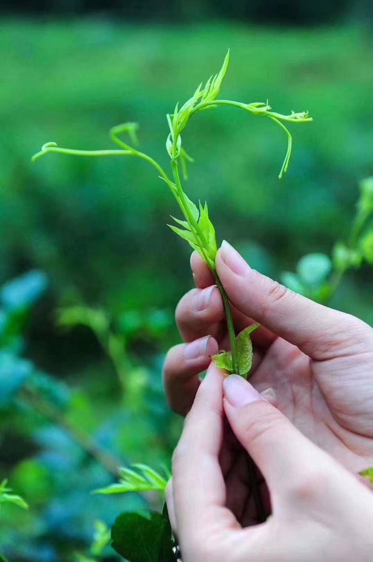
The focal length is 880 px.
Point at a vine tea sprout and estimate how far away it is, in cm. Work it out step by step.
Position in the image: (189, 210)
Edges: (178, 104), (234, 372)
Size in pixels = √((234 - 178)² + (372 - 104)²) = 274 px
Real size ≈ 9.6 cm
Distance = focal length · real size / size in pixels = 880 · 9.6 / 274 = 30.8 cm
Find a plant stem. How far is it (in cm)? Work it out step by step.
Position in the image: (208, 263)
Edges: (173, 160), (239, 373)
Size in pixels = √((239 - 173)² + (373 - 160)²) = 223 px
Real size ≈ 8.0 cm
Distance = focal length · real size / size in pixels = 880 · 8.0 / 223 = 31.6 cm
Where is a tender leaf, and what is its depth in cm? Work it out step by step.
Position in the image: (136, 481)
Edges: (95, 490), (165, 478)
Size in pixels = √((165 - 95)² + (490 - 478)²) = 71 px
Real size ≈ 2.8 cm
Distance = focal length · real size / size in pixels = 880 · 2.8 / 71 = 34.7 cm
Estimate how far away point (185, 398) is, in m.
0.41
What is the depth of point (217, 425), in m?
0.31
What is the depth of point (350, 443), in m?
0.34
